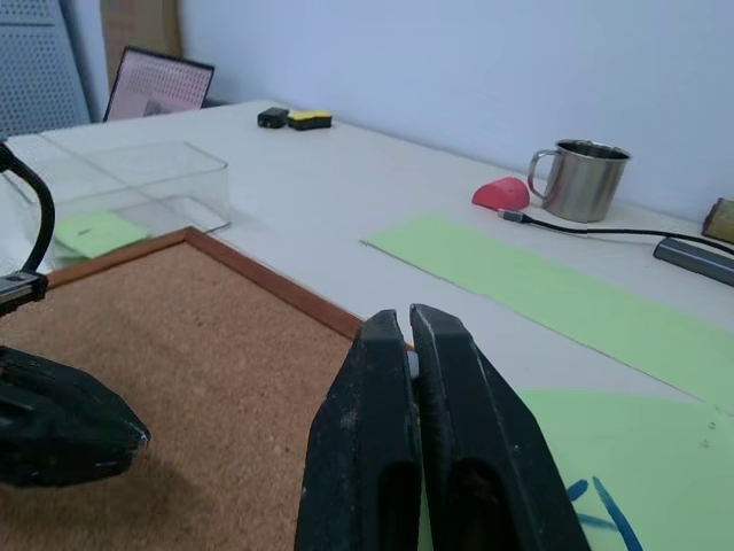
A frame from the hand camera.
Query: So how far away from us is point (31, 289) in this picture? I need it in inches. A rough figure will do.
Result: ~7 inches
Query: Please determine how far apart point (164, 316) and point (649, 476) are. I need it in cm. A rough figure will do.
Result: ~27 centimeters
